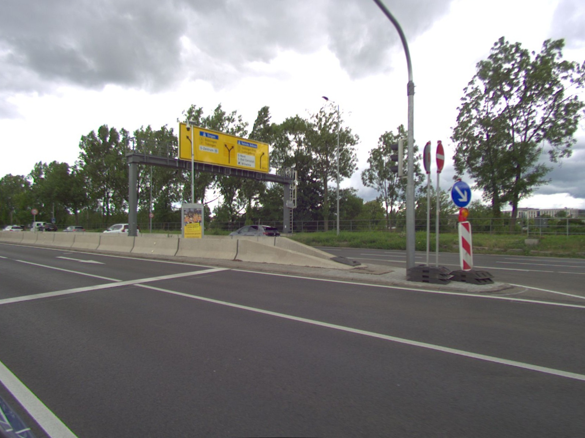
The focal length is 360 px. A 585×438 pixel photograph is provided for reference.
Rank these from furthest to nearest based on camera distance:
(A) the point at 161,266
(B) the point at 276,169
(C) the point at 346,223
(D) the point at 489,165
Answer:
1. (C) the point at 346,223
2. (B) the point at 276,169
3. (D) the point at 489,165
4. (A) the point at 161,266

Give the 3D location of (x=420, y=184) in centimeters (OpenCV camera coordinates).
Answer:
(1239, -321, 3568)

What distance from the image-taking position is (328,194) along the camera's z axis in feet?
140

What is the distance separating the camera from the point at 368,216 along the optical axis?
4285cm

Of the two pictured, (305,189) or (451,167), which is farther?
(305,189)

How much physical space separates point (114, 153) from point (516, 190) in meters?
67.1

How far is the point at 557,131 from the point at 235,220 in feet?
116

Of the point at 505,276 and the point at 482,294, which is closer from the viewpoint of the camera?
the point at 482,294

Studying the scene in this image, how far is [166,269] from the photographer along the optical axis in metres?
13.5

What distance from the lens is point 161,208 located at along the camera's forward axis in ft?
194

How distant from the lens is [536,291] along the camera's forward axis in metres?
7.80

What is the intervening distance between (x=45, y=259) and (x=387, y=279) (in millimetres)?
19103

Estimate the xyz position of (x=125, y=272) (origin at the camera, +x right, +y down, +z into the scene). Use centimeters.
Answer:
(-603, 187, 1299)

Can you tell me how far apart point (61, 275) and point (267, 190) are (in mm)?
33108

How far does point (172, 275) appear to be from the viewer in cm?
1184

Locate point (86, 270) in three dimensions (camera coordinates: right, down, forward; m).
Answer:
(-7.93, 1.94, 13.84)

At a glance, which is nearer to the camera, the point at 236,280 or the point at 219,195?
the point at 236,280

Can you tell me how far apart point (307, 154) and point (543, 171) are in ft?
72.5

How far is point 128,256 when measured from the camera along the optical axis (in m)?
17.2

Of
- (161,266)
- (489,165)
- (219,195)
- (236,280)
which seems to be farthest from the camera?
(219,195)

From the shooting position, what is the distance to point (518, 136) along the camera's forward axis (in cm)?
3066

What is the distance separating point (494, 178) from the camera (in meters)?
28.1

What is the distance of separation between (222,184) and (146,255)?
1352 inches
